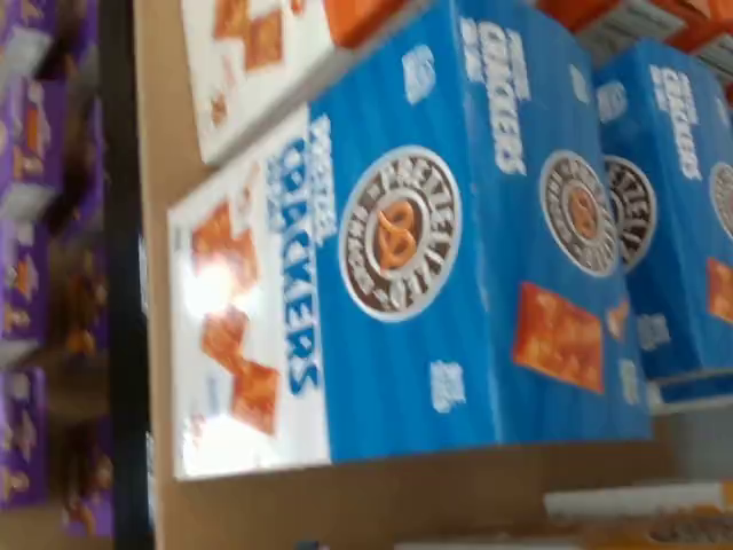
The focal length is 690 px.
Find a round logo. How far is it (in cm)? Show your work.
Location: (401, 224)
Endpoints: (373, 316), (426, 149)
Apparent span = sqrt((426 - 373)^2 + (316 - 149)^2) = 175 px
Actual span ≈ 5.6 cm
Depth = focal length * actual span / apparent span = 690 * 5.6 / 175 = 22.1 cm
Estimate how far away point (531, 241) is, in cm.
20.1
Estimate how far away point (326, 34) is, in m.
0.301
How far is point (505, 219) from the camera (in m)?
0.200
